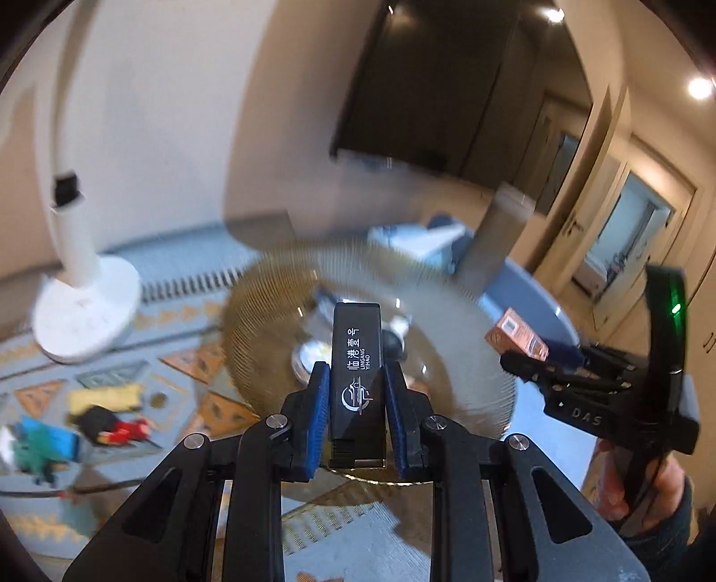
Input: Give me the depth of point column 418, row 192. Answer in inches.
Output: 21.3
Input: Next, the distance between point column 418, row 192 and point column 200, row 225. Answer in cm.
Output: 42.5
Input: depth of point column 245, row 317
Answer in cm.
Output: 20.8
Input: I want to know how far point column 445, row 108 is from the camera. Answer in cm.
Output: 29.5
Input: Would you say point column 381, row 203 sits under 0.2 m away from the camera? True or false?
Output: False.
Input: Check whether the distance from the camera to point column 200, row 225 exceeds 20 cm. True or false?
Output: True.
